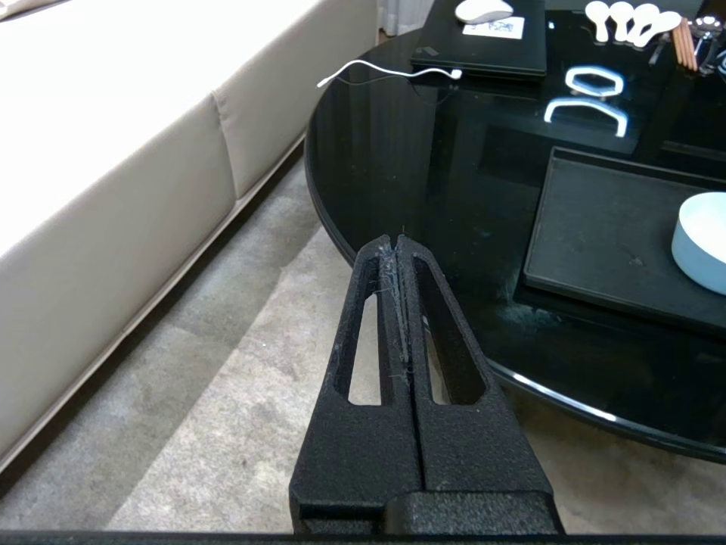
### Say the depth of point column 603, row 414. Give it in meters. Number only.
0.394

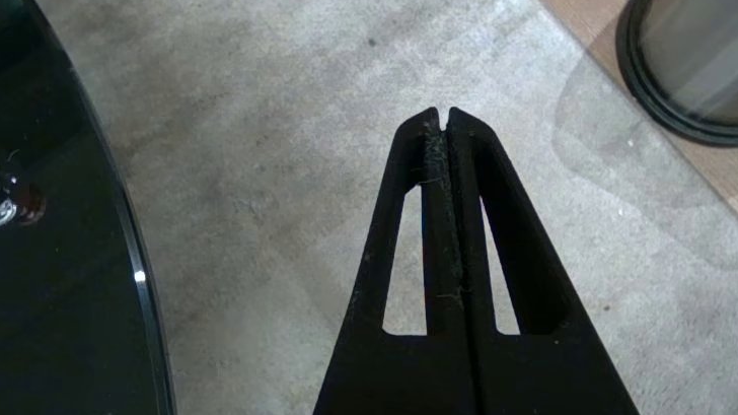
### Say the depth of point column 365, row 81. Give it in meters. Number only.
0.770

